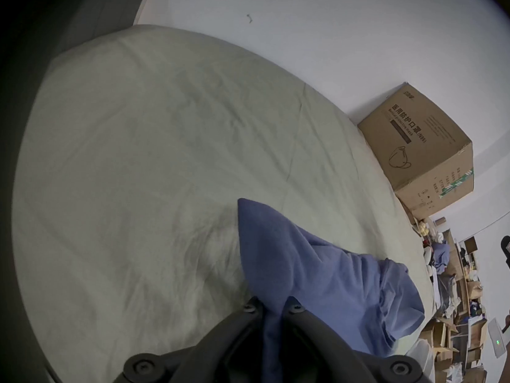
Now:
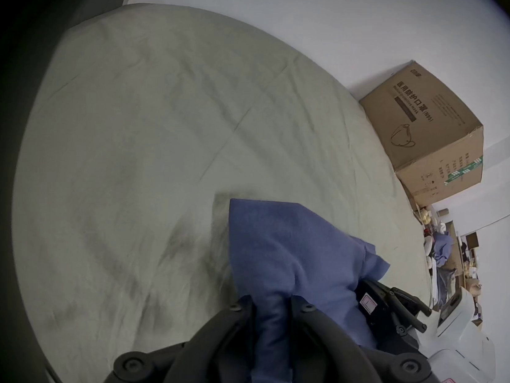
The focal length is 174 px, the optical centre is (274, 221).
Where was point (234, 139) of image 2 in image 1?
[287, 189]
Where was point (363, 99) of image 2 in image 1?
[361, 123]
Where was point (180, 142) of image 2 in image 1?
[254, 194]
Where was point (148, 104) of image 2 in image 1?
[218, 156]
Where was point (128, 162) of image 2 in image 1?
[221, 212]
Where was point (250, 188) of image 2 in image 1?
[304, 229]
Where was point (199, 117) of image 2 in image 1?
[260, 171]
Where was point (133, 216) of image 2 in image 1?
[237, 256]
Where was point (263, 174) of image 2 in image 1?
[310, 217]
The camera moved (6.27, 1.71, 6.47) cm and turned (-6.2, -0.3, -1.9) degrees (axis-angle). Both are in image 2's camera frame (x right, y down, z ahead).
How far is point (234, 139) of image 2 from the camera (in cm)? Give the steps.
In image 1: (287, 189)
Lens distortion: too large to triangulate
Depth by eye: about 16.5 cm
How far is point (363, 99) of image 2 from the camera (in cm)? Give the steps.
In image 1: (361, 123)
Lens distortion: too large to triangulate
Depth by eye: about 82.1 cm
